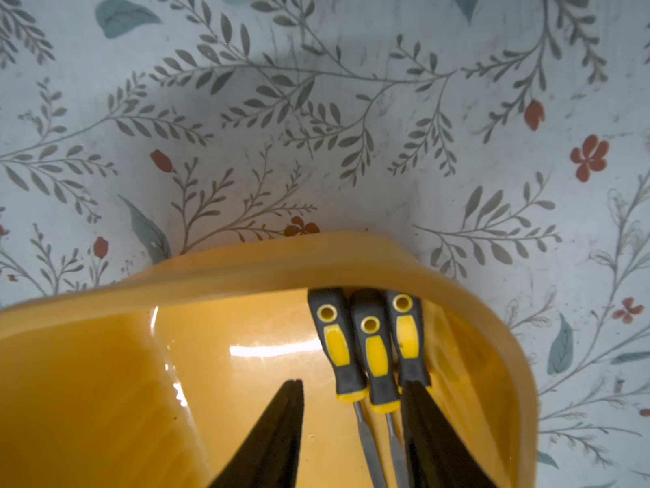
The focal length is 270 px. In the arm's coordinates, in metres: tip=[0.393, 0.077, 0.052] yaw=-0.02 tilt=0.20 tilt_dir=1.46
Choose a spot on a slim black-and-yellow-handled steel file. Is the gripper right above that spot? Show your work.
Slim black-and-yellow-handled steel file: pixel (404, 306)
Where the gripper would land: (356, 343)
Gap right in the image ≈ 0.021 m
Gap up in the image ≈ 0.017 m
Image right, in the arm's axes = (cos(yaw), sin(yaw)) = (cos(-0.02), sin(-0.02)) = (1.000, -0.020)
Image up, in the arm's axes = (-sin(yaw), cos(yaw)) = (0.020, 1.000)
Move = gap right × image right + gap up × image up = 0.021 × (1.000, -0.020) + 0.017 × (0.020, 1.000) = (0.021, 0.017) m
Goal = tip + move = (0.393, 0.077) + (0.021, 0.017) = (0.414, 0.094) m
Distance to move = √(0.021² + 0.017²) = 0.027 m
Lined up (within 0.02 m)? 0.027 ≥ 0.02, so no
